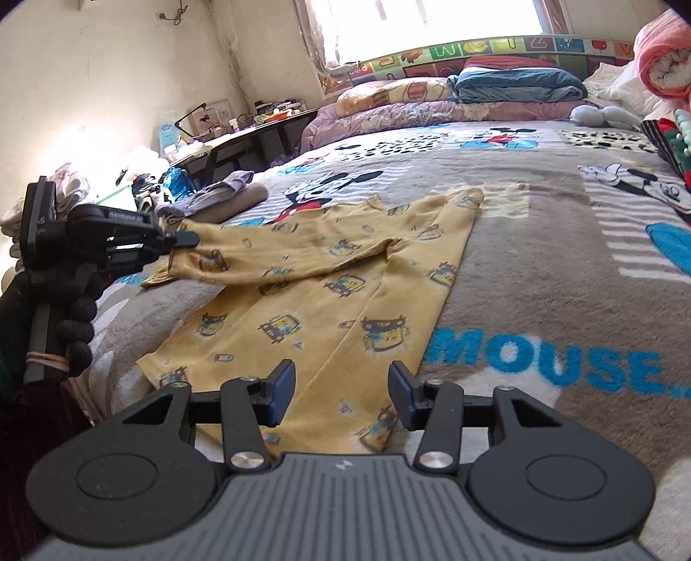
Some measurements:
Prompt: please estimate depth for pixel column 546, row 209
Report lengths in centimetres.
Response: Roughly 28.9 cm from the viewpoint.

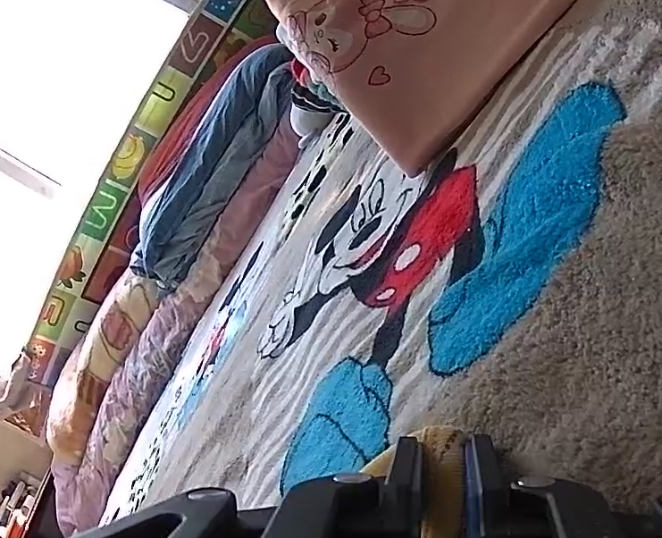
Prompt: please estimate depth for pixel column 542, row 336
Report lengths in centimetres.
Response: Roughly 14.9 cm from the viewpoint.

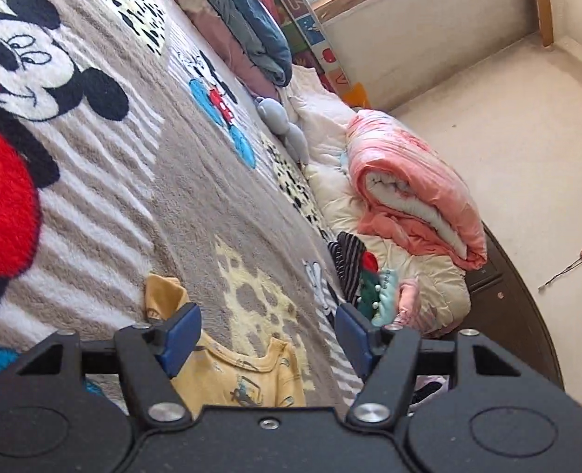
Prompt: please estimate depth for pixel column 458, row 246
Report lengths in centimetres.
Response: Roughly 105.7 cm from the viewpoint.

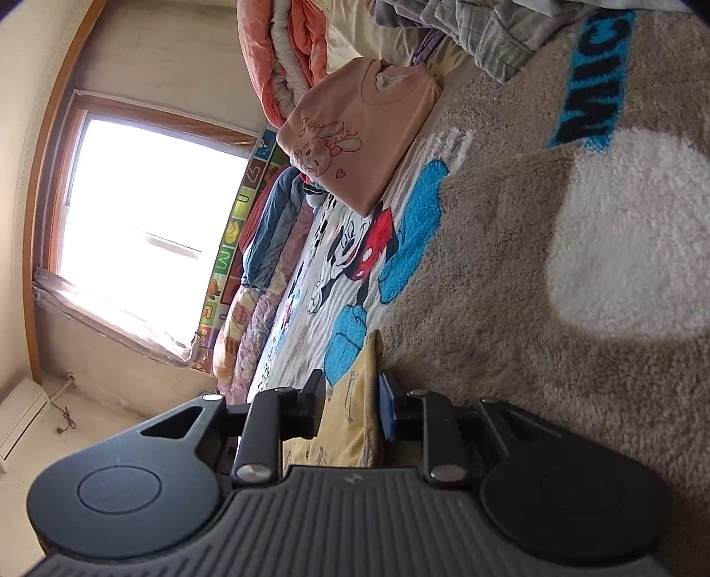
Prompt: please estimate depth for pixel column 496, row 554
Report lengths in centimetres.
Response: Roughly 3.4 cm from the viewpoint.

